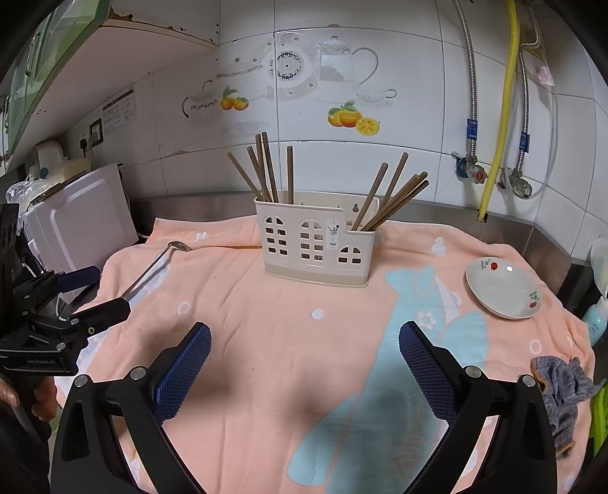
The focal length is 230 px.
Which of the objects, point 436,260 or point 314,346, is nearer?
point 314,346

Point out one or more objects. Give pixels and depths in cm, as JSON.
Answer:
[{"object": "wall tiles", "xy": [342, 76], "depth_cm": 33.3}, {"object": "plate", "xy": [502, 289], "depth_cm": 34.0}]

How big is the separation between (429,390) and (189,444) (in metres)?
0.25

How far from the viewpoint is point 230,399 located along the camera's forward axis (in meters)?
0.23

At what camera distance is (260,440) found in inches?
7.41

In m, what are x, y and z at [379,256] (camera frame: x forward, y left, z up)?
(0.467, -0.157, 0.004)

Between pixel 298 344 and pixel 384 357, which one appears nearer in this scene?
pixel 384 357

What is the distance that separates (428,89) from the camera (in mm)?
307

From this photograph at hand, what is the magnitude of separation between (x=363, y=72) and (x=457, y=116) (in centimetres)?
20.2

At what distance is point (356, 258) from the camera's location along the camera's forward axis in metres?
0.37

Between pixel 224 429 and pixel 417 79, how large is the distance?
613 mm

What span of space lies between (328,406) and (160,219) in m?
0.60

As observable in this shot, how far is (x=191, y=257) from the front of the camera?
0.47 meters

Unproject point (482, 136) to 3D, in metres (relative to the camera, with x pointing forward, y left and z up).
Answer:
(0.321, -0.363, 0.248)

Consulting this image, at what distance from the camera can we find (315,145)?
1.387ft

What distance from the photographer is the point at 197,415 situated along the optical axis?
20.5 cm

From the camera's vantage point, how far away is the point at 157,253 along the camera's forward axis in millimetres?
456

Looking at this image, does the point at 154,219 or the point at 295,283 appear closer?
the point at 295,283
